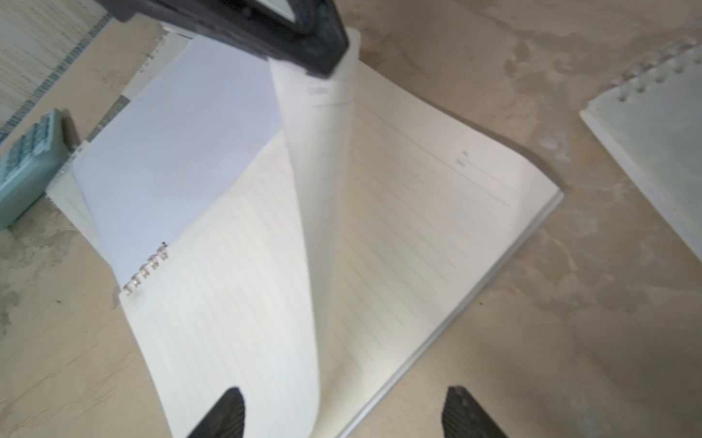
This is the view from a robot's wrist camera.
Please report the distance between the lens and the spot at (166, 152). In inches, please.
About 12.2in from the camera.
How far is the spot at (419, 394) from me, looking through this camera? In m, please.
I'd say 0.172m.
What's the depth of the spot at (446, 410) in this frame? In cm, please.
Somewhere near 9.8cm.
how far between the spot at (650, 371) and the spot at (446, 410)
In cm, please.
Around 11.6cm.
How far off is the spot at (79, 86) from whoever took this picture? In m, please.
0.428m or so.
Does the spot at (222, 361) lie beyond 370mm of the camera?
no
